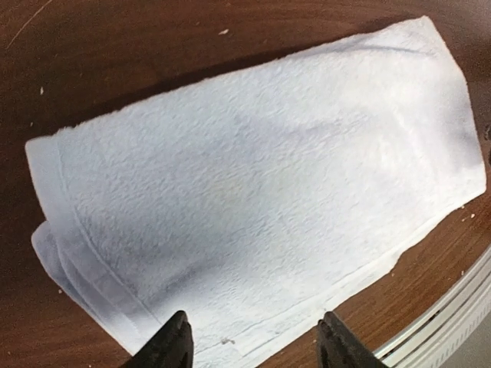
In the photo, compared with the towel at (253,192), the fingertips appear lower.
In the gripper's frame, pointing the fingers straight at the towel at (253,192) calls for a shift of 0.1 centimeters to the left and 2.8 centimeters up.
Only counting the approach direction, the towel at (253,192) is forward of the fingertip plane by 6.6 centimeters.
